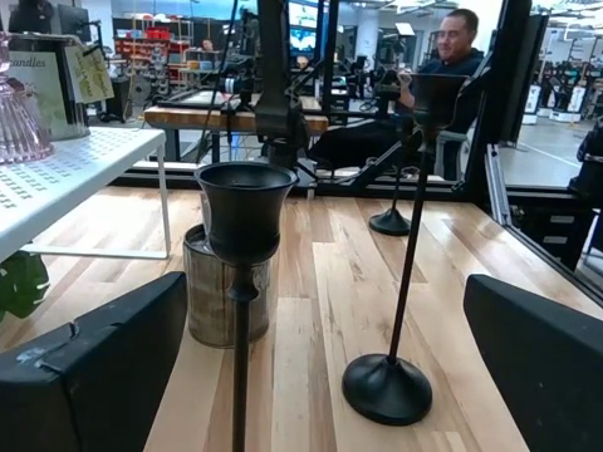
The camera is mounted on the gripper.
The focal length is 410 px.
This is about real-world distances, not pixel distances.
Tell me the distance between the spot at pixel (351, 333) and the spot at pixel (82, 93). Reply in plain English. Answer: Approximately 345 millimeters.
Depth to the spot at pixel (167, 47), please. Reply in plain English. Answer: About 3291 millimeters.
Find the real distance, not the image one, between the spot at pixel (143, 190) and the spot at pixel (543, 430). Reply in plain English. Answer: Best guess: 736 millimeters.
Find the distance between the spot at pixel (278, 280) and the spot at pixel (167, 47). Reply in plain English. Answer: They're about 3381 millimeters apart.
Please compare the spot at pixel (278, 280) and the spot at pixel (563, 62) and say which is nearer to the camera. Reply in plain English. Answer: the spot at pixel (278, 280)
The spot at pixel (82, 93) or the spot at pixel (143, 190), which one's closer? Reply in plain English. Answer: The spot at pixel (82, 93) is the nearer one.
